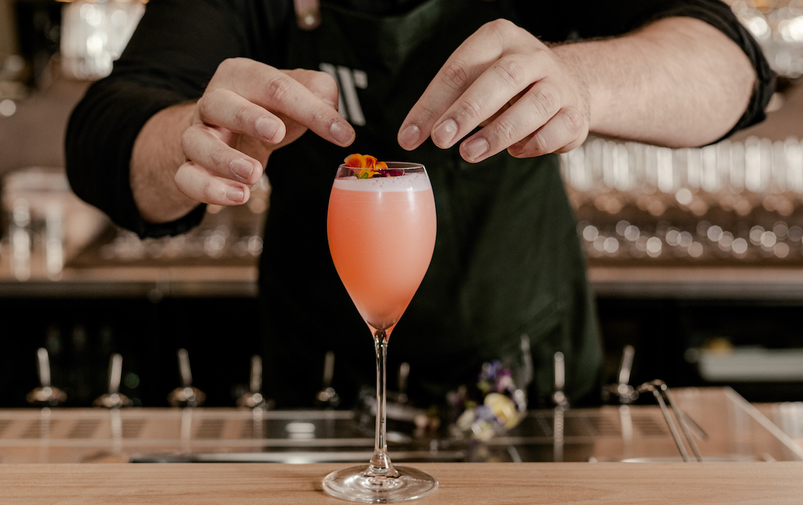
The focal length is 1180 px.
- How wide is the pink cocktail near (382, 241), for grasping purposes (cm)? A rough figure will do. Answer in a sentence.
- The pink cocktail near (382, 241) measures 7 cm across.
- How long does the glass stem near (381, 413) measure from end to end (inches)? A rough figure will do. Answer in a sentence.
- The object referred to as the glass stem near (381, 413) is roughly 4 in long.
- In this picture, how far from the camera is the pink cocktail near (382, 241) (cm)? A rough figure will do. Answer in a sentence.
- The z-distance from the camera to the pink cocktail near (382, 241) is 80 cm.
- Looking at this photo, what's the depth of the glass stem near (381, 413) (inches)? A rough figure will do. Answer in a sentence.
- Looking through the camera, the glass stem near (381, 413) is about 30 in away.
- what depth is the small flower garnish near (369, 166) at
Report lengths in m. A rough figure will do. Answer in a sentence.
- In camera coordinates, the small flower garnish near (369, 166) has a depth of 0.78 m.
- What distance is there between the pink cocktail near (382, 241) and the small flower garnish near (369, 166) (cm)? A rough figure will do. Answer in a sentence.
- The estimated distance from the small flower garnish near (369, 166) to the pink cocktail near (382, 241) is 5 cm.
